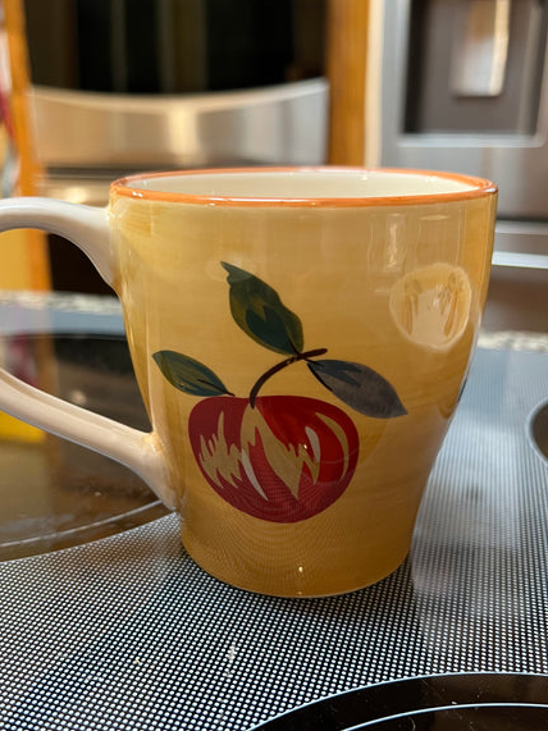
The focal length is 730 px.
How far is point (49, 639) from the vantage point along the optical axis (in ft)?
0.84

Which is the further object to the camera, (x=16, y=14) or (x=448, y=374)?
(x=16, y=14)

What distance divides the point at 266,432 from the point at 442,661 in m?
0.10

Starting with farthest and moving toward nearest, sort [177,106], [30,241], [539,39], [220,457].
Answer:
[30,241] → [177,106] → [539,39] → [220,457]

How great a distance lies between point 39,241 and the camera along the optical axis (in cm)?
145

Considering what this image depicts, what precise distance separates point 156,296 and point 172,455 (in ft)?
0.22

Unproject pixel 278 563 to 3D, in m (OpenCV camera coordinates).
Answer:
(0.00, 0.08, 0.28)

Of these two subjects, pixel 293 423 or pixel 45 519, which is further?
pixel 45 519

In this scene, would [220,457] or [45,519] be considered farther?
[45,519]

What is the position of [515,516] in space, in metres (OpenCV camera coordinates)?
(0.11, 0.07, 0.34)

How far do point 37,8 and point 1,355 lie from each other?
1.01 meters

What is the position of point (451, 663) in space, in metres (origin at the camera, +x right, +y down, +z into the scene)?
(0.06, 0.10, 0.25)

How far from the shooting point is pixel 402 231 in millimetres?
241

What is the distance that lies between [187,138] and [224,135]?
71mm

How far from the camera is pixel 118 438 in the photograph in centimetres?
30

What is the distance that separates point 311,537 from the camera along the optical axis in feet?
0.91

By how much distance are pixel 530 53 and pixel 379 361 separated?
970 millimetres

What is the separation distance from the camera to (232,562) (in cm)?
29

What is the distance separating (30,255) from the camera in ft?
4.88

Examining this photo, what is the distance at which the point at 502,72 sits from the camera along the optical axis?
106 cm

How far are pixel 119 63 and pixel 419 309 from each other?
3.82 ft

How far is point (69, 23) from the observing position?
1277mm

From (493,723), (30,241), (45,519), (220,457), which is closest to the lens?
(493,723)
